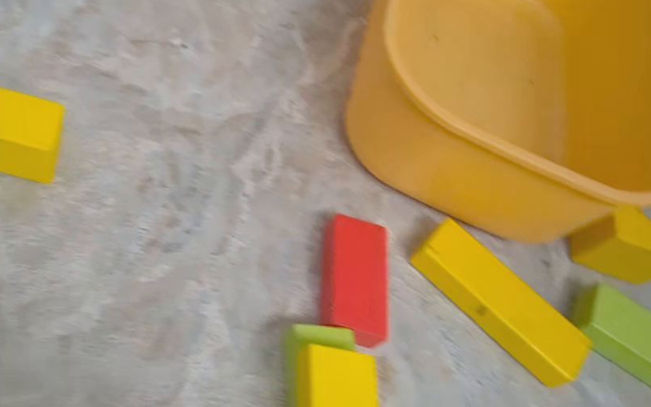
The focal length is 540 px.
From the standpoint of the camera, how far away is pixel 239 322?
24.8 cm

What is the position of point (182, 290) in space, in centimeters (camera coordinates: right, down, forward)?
(-6.5, 3.8, 24.3)

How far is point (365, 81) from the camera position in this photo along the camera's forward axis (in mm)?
307

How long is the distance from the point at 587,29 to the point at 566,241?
15.2 centimetres

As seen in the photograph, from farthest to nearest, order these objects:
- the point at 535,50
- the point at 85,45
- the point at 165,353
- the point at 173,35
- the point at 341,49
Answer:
the point at 535,50
the point at 341,49
the point at 173,35
the point at 85,45
the point at 165,353

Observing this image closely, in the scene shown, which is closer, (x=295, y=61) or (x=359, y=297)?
(x=359, y=297)

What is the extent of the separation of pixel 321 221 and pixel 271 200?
0.028 m

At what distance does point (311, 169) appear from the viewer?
310 millimetres

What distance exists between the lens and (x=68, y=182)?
0.242m

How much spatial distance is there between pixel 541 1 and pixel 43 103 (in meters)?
0.373

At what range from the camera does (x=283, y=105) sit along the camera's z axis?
326 mm

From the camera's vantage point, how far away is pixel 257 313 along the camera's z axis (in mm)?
254

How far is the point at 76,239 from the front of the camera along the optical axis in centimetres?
23.0

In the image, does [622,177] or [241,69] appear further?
[622,177]

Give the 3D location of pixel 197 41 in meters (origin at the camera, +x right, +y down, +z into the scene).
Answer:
(-0.076, -0.091, 0.323)

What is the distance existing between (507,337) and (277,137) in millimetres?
148

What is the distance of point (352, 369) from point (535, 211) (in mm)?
139

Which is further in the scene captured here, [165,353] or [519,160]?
[519,160]

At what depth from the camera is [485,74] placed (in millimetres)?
405

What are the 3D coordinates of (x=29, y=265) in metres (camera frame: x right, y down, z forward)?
(-0.129, 0.025, 0.214)

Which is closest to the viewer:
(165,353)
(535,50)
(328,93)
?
(165,353)

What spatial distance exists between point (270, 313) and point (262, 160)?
83 millimetres

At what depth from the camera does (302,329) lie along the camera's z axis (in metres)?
0.247
